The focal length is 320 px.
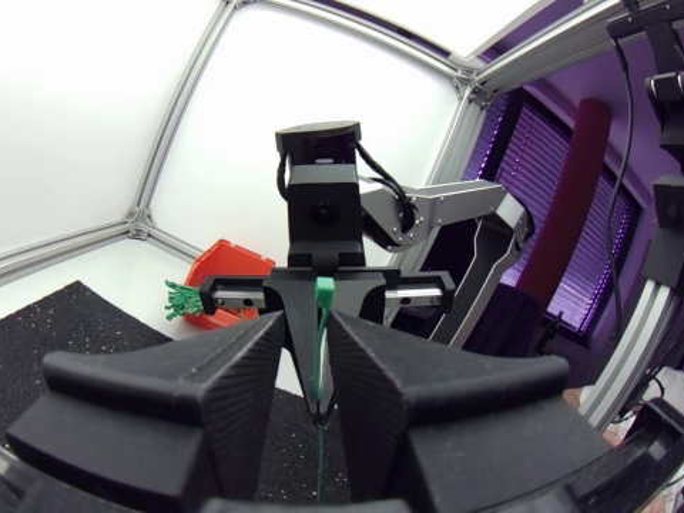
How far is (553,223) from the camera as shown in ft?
6.632

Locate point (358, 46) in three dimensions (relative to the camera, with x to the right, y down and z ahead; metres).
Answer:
(0.058, -0.549, 0.722)

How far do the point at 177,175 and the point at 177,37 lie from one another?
375mm

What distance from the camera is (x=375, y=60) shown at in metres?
0.736

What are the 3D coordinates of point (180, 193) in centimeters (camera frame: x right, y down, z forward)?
(-43.5, -16.9, 78.4)

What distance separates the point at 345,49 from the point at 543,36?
0.510 m

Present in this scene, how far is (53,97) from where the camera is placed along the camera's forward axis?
12.54 inches

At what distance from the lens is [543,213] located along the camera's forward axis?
103.52 inches

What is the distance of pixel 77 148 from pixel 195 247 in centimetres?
42.6

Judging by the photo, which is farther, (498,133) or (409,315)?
(498,133)

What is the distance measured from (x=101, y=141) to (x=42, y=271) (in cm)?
30.2

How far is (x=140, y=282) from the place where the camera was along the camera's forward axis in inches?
22.87

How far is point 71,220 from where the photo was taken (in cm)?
51.0

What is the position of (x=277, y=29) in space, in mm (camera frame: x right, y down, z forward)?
(-157, -603, 693)

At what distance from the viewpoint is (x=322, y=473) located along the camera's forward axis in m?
0.367

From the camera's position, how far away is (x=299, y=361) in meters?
0.144

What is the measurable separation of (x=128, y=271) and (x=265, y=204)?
1.256 feet

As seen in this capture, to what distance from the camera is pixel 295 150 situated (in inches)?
9.29

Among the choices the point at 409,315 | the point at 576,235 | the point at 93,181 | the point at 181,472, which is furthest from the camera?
the point at 576,235

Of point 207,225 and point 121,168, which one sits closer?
point 121,168

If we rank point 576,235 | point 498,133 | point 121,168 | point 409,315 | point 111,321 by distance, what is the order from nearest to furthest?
1. point 111,321
2. point 121,168
3. point 409,315
4. point 576,235
5. point 498,133

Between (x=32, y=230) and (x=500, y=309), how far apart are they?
4.503ft
